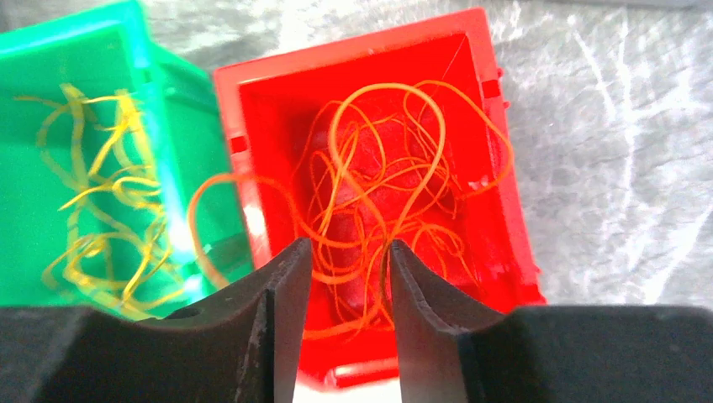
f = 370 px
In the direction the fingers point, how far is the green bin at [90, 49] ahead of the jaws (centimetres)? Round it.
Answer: around 8 centimetres
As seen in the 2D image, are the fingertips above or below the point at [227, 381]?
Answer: above
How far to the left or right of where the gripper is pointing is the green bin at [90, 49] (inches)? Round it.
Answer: 5 inches left
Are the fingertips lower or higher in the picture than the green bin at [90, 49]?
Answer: lower
